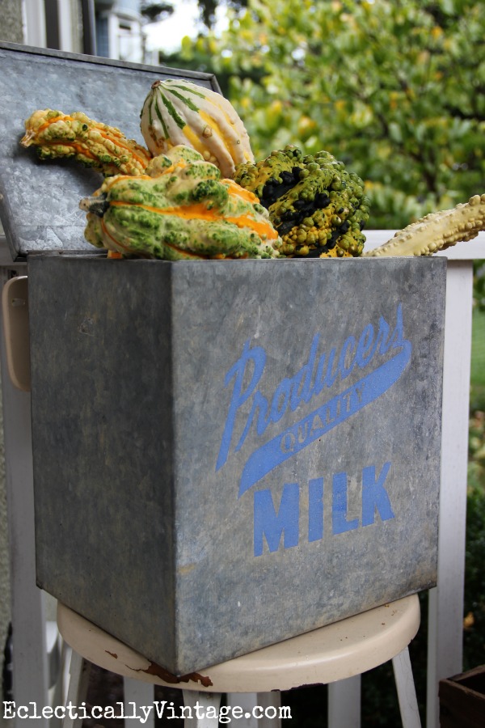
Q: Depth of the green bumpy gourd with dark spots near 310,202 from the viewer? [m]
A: Roughly 1.102 m
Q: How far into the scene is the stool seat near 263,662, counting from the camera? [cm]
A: Roughly 100.8 cm
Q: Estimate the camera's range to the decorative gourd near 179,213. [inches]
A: Roughly 38.3 in
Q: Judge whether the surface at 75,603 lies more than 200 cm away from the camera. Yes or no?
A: No
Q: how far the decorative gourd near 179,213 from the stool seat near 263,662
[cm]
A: Roughly 38.5 cm
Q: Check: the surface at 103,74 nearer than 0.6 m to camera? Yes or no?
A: No
